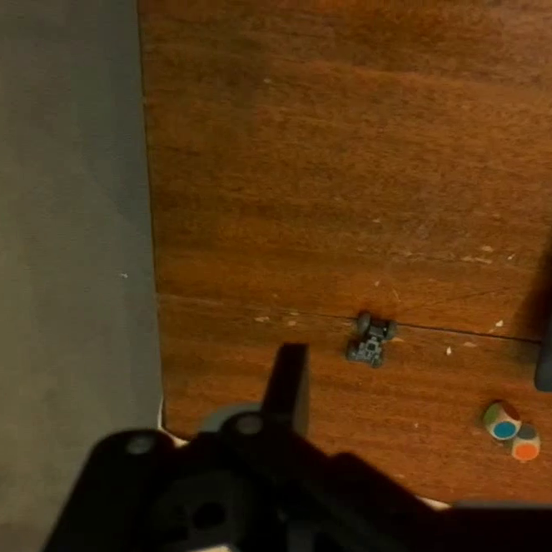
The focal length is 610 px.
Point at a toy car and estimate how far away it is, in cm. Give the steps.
Pixel: (371, 344)
Opposite edges: (362, 362), (378, 318)
Size in pixels = sqrt((378 - 362)^2 + (362 - 318)^2) = 47 px
Real size ≈ 3.3 cm
Distance = focal length * real size / size in pixels = 610 * 3.3 / 47 = 42.8 cm
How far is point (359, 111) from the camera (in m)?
0.344
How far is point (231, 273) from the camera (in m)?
0.403
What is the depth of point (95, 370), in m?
1.447
